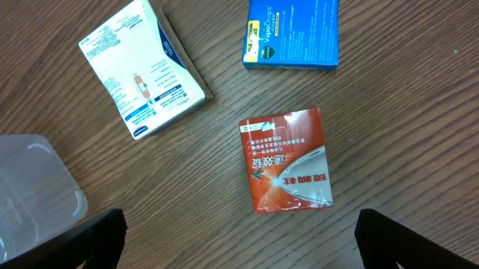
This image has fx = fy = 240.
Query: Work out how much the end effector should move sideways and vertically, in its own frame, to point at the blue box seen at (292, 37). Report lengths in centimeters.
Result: 4.5 centimeters to the right, then 6.0 centimeters up
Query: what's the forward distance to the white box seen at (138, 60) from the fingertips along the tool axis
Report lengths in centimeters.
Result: 15.6 centimeters
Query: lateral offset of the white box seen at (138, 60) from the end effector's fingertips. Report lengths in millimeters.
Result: 91 millimeters to the left
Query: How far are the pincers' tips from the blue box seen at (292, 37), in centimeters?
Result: 16.6 centimeters
